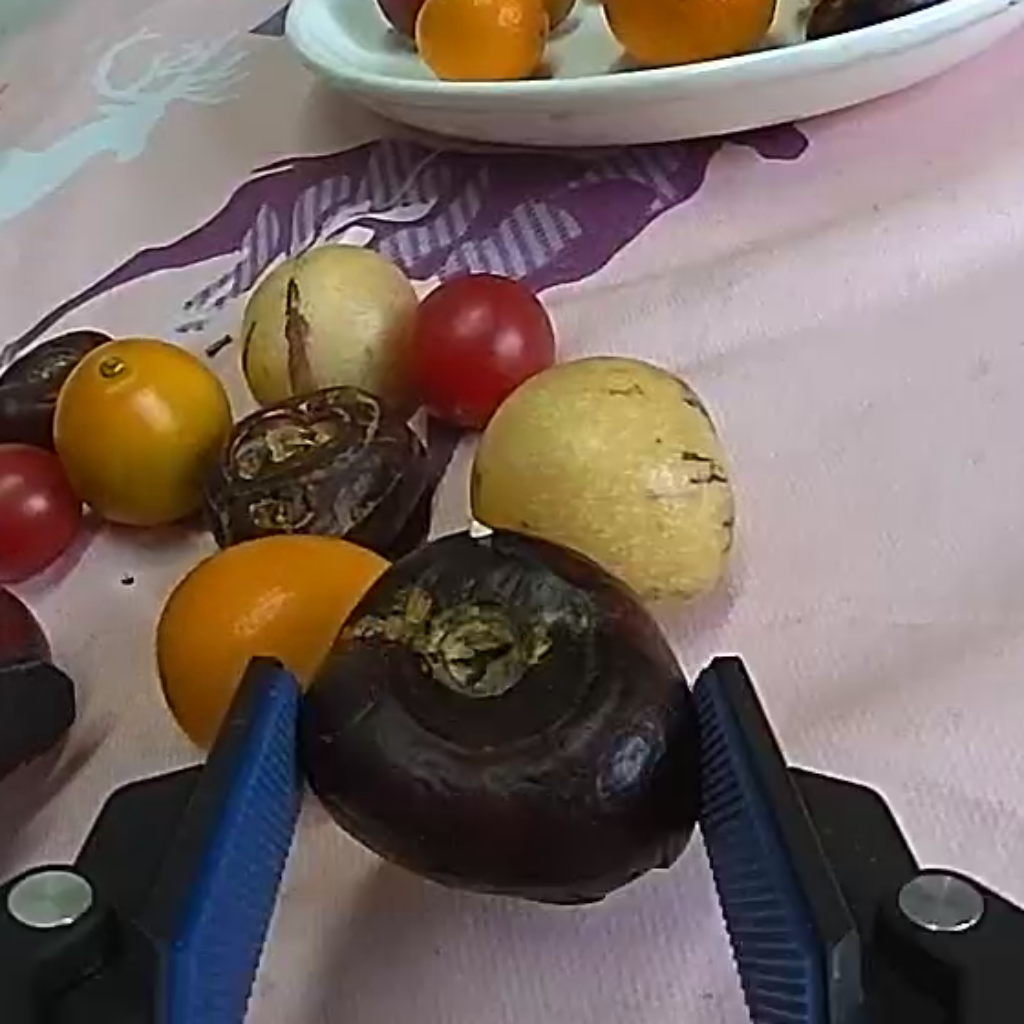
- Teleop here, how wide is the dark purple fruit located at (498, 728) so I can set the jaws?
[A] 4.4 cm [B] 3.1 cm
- A
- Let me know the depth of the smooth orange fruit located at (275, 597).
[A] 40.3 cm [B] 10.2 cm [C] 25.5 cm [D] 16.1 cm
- D
